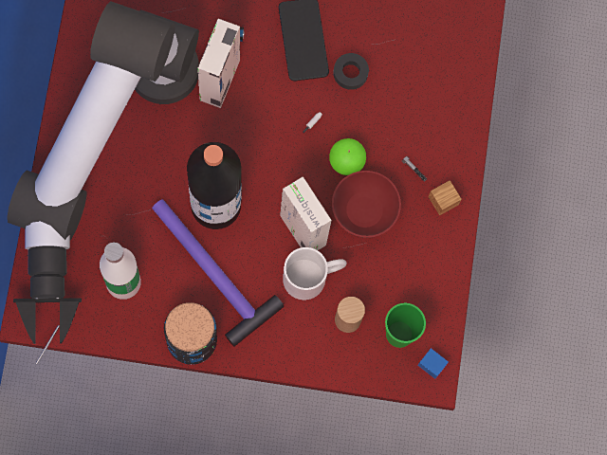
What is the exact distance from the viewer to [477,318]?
3.513 metres

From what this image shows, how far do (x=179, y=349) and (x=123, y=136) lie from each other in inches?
16.97

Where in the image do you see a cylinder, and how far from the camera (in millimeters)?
[349, 314], 2765 millimeters

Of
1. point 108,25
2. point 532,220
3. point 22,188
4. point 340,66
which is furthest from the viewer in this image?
point 532,220

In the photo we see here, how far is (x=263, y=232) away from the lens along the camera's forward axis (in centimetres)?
288.2

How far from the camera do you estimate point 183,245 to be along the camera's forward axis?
9.360 feet

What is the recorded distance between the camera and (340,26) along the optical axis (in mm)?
2981

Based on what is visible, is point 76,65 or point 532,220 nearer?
point 76,65

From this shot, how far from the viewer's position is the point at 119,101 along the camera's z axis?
259.4 cm

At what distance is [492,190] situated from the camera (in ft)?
11.757

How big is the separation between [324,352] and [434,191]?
339mm

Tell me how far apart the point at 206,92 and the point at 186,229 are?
243 mm

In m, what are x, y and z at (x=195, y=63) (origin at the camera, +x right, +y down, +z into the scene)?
(-0.190, -0.291, 2.916)

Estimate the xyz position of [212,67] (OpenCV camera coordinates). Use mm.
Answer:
(-152, -268, 2770)

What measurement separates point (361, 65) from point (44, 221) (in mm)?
639

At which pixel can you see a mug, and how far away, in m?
(307, 272), 2.863 m

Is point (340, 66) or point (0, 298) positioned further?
point (0, 298)

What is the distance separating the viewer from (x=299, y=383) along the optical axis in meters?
2.819

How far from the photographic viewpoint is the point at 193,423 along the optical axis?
135.25 inches
